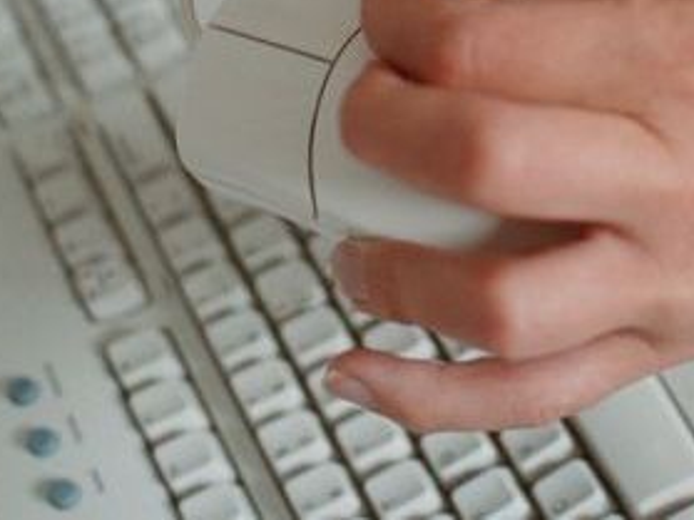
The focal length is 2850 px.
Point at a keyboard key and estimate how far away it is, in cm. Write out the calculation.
Location: (647, 449)
Edge pixels: (608, 399), (690, 501)
Size in pixels = sqrt((690 - 608)^2 + (501 - 399)^2) = 131 px
Real size: about 2.9 cm
Depth = focal length * real size / size in pixels = 2850 * 2.9 / 131 = 63.1 cm
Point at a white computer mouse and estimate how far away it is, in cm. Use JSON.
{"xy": [299, 108], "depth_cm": 61.9}
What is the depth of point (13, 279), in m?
0.70
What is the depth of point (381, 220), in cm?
59.9
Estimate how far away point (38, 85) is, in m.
0.74
